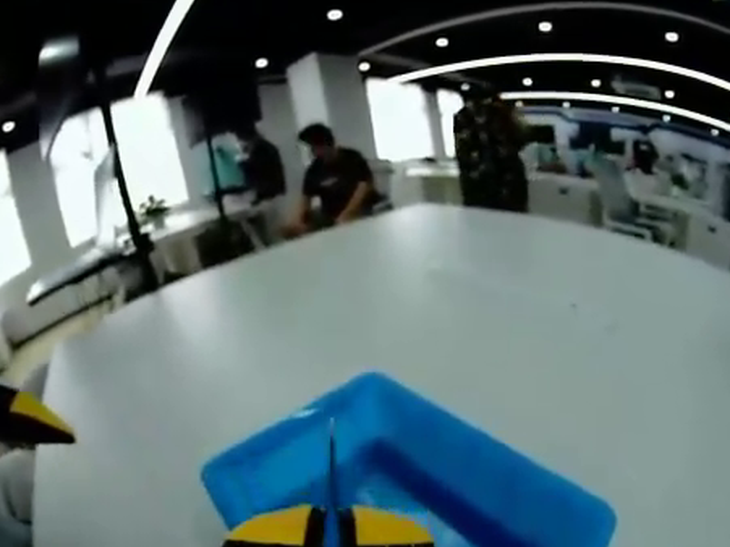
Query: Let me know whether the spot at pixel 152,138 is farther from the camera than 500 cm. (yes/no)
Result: No
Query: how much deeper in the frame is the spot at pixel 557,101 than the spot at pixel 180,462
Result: Just about 443.3 cm.
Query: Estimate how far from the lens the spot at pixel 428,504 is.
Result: Approximately 16.0 cm.
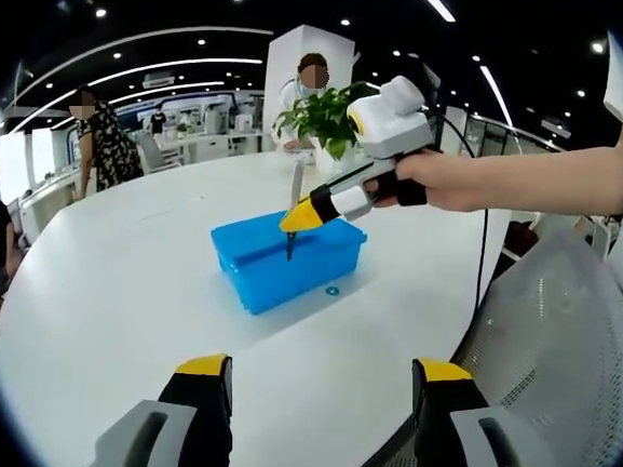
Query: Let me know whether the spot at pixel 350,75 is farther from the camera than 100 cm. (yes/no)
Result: Yes
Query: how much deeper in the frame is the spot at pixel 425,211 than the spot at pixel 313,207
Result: Just about 31.2 cm.
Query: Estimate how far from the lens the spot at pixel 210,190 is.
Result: Approximately 58.9 cm.
